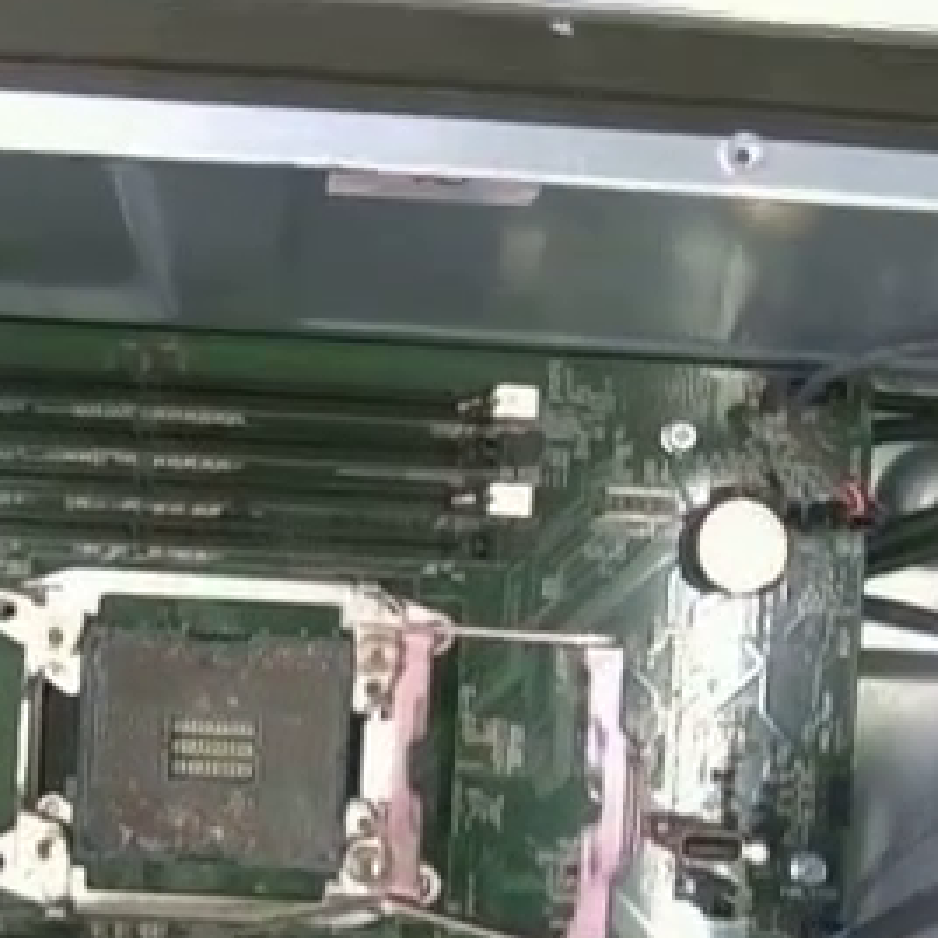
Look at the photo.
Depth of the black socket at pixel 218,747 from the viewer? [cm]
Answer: It's about 30.5 cm away.
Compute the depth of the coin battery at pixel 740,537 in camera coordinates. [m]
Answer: 0.305 m from the camera.
